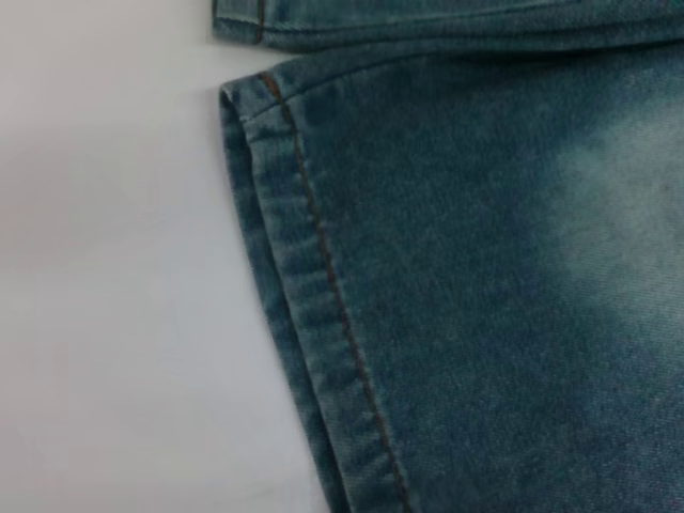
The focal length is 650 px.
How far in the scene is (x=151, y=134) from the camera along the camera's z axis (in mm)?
223

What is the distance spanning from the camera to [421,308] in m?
0.209

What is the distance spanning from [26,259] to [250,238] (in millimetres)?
74

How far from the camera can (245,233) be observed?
21.7cm

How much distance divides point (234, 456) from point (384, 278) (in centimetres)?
7.4

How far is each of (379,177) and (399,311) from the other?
4.4cm

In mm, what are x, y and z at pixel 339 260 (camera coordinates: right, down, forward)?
(1, 0, 212)

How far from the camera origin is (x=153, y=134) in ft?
0.730

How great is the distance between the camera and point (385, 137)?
0.215 metres

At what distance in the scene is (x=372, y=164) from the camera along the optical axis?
0.214 metres

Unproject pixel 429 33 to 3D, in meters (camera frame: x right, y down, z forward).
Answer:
(0.030, -0.073, 0.211)

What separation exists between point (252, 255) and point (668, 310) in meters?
0.134

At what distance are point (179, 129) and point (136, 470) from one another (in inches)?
4.43

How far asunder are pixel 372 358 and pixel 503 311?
45mm

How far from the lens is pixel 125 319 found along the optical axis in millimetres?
214

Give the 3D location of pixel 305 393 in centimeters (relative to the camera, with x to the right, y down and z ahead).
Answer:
(-1.0, 4.3, 21.0)

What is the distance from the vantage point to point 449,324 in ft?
0.682

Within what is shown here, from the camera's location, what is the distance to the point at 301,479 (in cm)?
20.6
